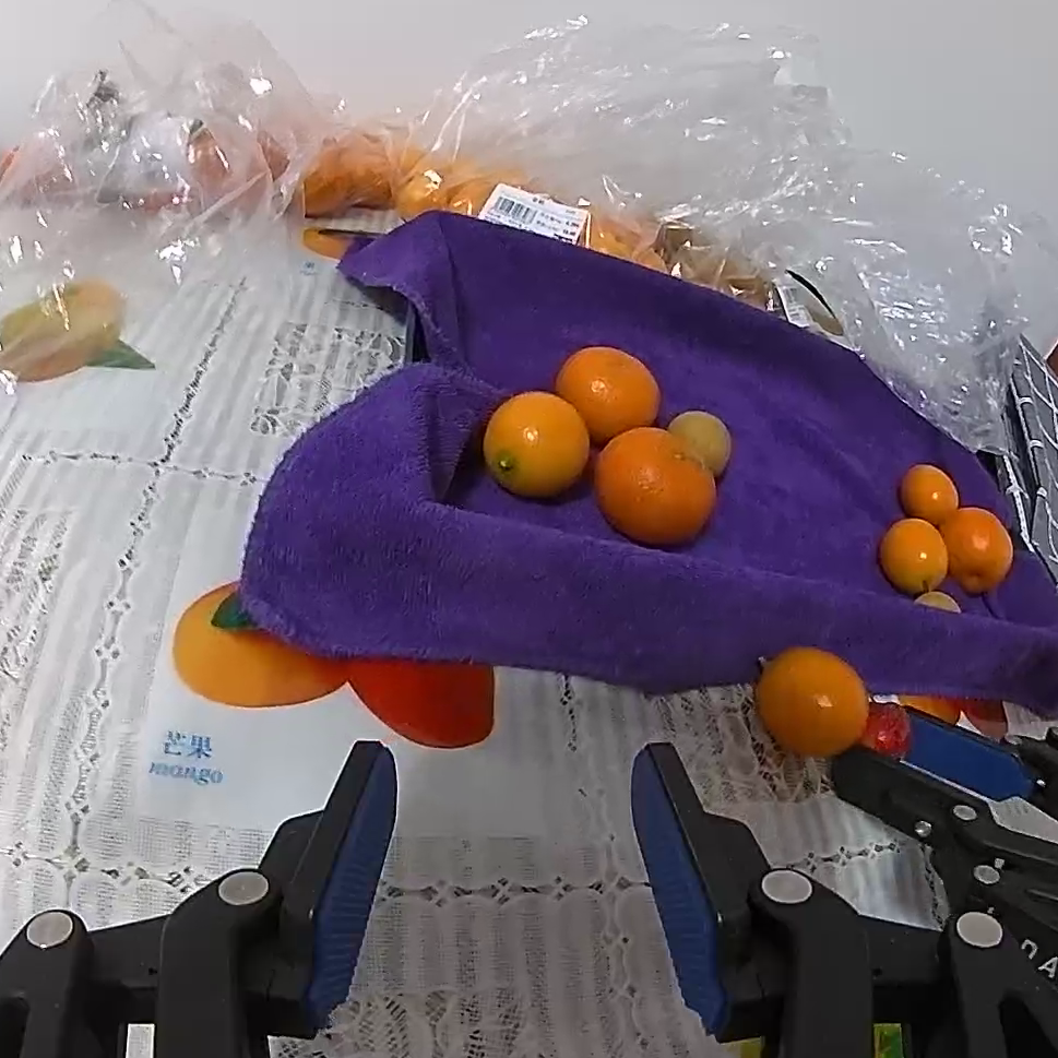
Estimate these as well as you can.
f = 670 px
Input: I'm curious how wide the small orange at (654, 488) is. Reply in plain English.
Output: Roughly 41 mm.
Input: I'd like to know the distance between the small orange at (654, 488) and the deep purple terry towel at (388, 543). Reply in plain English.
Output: I'd say 91 mm.
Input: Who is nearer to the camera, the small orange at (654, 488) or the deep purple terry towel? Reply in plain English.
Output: That's the deep purple terry towel.
